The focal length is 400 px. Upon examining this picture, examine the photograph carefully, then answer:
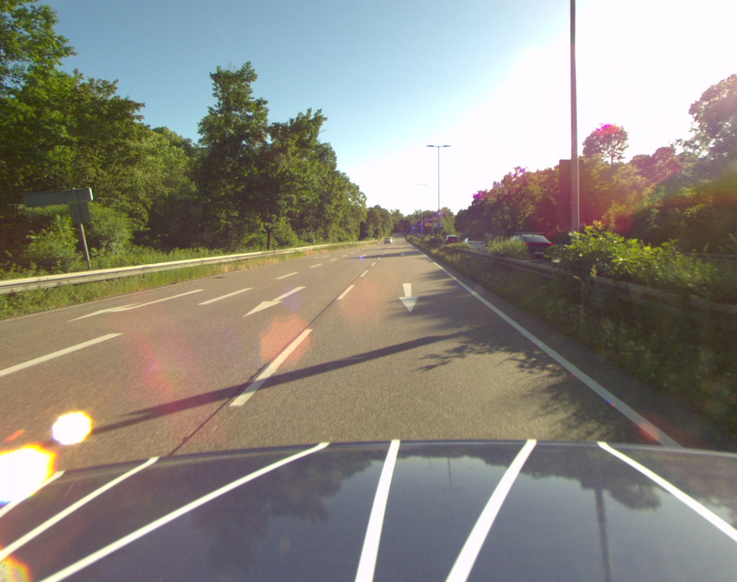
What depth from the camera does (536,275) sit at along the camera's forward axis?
10.0 m

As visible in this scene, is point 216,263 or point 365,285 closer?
point 365,285

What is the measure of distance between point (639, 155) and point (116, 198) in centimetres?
8013

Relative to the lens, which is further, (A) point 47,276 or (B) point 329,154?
(B) point 329,154

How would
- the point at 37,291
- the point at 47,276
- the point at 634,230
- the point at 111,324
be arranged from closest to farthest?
the point at 111,324, the point at 37,291, the point at 47,276, the point at 634,230

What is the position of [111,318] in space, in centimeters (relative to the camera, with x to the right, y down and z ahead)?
(-585, 55, 985)

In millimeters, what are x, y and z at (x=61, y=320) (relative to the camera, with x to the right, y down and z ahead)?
(-6933, 588, 9847)

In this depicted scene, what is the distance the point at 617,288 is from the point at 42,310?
12330mm

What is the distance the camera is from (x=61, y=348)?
7.16 meters

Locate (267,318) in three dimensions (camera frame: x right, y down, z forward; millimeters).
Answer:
(-2111, 541, 8920)

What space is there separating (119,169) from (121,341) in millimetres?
28292

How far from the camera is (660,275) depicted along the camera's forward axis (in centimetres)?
550

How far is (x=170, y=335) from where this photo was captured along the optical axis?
771 cm

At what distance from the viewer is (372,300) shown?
10.7 meters

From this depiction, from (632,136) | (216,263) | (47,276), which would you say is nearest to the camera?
(47,276)

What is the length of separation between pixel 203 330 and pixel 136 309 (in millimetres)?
4052

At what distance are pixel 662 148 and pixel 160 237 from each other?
78.5 m

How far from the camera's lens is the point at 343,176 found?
59.7 meters

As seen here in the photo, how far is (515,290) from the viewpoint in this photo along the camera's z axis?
31.7 feet

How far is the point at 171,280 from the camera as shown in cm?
1538

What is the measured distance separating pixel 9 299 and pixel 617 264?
12880 mm

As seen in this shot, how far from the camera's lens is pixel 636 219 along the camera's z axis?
2690cm

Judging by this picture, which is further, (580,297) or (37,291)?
(37,291)
